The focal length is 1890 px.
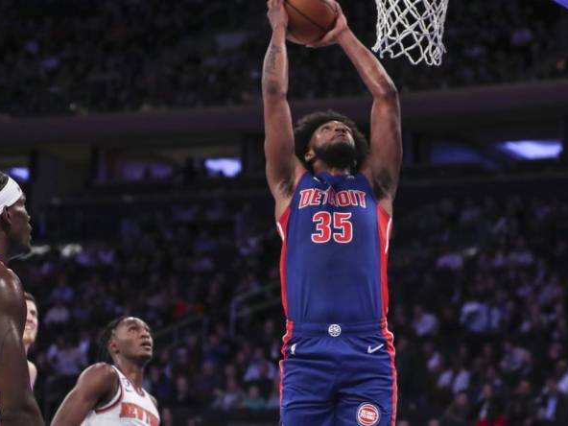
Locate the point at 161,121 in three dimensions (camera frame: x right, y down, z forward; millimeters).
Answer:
(-2841, -2129, 43956)

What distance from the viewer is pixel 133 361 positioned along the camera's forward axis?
10791 mm

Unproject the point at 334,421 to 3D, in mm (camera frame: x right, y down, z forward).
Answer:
(206, 852, 7708)

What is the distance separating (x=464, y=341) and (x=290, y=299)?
17350 millimetres

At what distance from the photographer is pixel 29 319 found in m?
10.3

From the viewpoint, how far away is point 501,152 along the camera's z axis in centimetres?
4546

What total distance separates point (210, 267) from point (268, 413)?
44.4 ft

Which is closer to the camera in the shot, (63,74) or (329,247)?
(329,247)

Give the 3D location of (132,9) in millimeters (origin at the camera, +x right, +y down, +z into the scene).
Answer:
(-3992, -5387, 50008)

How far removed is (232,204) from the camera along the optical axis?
4240 centimetres

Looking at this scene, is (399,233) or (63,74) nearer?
(399,233)

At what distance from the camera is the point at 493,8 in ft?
135

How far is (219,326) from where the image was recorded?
101 ft

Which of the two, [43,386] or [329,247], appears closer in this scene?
[329,247]

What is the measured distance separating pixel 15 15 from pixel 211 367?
89.0 ft

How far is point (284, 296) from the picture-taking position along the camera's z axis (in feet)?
26.3

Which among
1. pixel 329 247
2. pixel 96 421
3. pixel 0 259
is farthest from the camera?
pixel 96 421

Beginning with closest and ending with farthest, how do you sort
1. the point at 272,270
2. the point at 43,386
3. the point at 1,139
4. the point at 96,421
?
1. the point at 96,421
2. the point at 43,386
3. the point at 272,270
4. the point at 1,139

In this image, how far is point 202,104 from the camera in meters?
43.7

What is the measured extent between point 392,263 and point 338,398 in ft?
82.5

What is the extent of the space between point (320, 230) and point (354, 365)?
63 cm

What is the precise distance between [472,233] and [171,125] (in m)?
11.7

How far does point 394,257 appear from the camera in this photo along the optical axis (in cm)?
3443
